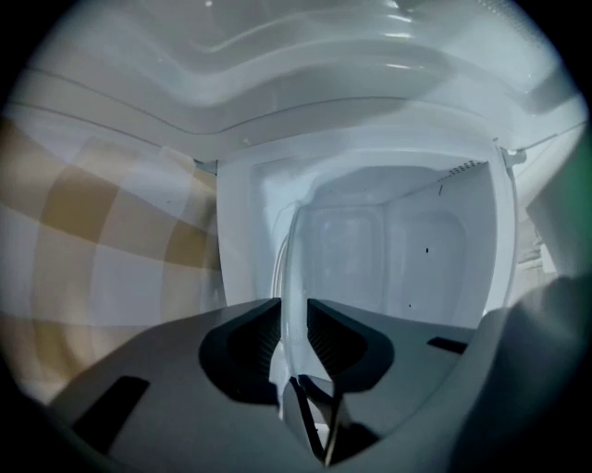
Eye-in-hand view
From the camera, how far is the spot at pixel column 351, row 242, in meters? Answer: Around 0.318 meters.
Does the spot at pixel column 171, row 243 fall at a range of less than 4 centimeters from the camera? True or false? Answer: False.
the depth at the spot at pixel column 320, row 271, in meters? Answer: Around 0.339 meters.
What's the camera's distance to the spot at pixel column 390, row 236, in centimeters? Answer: Around 26.2 centimeters.
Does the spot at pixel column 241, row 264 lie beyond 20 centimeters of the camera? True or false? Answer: False.
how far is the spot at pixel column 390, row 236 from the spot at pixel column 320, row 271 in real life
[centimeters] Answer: Around 18.0 centimeters.
